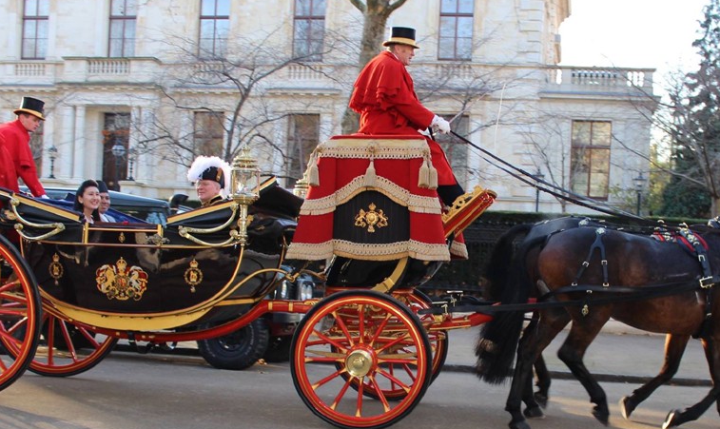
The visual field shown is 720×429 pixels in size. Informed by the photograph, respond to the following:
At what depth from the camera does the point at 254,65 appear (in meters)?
17.5

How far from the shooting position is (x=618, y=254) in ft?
20.9

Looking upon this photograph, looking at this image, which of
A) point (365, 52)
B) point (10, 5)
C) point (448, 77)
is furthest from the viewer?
point (10, 5)

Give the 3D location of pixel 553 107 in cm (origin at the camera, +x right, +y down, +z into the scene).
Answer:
(593, -330, 2589)

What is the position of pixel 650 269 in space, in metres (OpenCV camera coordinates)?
(2.17, 0.41, 6.31)

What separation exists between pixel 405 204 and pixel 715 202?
12.8 metres

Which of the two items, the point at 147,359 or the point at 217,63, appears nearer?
the point at 147,359

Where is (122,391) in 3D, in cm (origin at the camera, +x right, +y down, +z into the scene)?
(-200, 149, 705)

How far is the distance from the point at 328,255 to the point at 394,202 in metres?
0.60

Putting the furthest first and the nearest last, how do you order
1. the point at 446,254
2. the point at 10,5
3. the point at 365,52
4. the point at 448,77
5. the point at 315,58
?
the point at 10,5 > the point at 315,58 > the point at 448,77 > the point at 365,52 > the point at 446,254

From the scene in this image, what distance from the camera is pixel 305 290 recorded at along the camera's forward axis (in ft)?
28.7

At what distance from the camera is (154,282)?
253 inches

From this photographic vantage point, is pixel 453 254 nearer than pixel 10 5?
Yes

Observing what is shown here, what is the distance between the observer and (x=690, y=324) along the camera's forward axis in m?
6.29

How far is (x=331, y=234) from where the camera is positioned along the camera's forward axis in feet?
19.7

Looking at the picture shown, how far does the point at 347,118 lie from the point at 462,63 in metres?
9.94

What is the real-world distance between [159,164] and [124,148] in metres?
1.07

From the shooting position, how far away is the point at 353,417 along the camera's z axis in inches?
230

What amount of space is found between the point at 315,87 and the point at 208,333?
18916 mm

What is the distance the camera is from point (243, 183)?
6095 millimetres

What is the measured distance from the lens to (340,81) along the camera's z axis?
59.2 feet

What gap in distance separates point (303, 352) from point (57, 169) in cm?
2473
